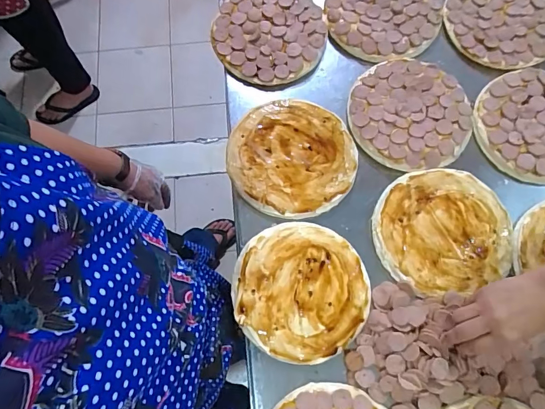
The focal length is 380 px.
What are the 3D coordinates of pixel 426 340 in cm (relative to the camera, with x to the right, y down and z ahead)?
(20.7, 18.3, 51.7)

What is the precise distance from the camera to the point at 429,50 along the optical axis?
2.248ft

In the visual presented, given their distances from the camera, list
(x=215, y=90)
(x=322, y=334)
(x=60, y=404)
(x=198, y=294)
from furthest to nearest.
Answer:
(x=215, y=90), (x=322, y=334), (x=198, y=294), (x=60, y=404)

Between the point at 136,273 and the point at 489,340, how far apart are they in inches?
16.37

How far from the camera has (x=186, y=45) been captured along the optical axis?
1.72m

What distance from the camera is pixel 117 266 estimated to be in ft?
0.85

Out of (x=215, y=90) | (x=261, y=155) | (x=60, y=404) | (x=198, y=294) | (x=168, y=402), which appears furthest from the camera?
(x=215, y=90)

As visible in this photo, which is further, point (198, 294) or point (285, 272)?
point (285, 272)

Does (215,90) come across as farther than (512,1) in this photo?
Yes

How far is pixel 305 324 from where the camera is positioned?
0.54 m

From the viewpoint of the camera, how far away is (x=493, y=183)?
2.059 ft

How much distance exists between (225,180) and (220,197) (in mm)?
72

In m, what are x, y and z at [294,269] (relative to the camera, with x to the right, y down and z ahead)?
(0.033, 0.095, 0.566)

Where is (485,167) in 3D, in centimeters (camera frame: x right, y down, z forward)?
(34.8, -6.1, 62.9)

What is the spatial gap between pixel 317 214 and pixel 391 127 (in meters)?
0.19

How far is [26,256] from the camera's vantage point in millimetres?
189

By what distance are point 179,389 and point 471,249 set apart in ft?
1.50

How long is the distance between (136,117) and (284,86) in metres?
1.17

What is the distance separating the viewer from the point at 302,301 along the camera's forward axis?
0.55 m

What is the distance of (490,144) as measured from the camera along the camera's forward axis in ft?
2.06

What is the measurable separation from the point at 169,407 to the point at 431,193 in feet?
1.57

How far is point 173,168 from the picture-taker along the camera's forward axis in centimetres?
151.9

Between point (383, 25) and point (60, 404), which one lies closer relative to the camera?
point (60, 404)
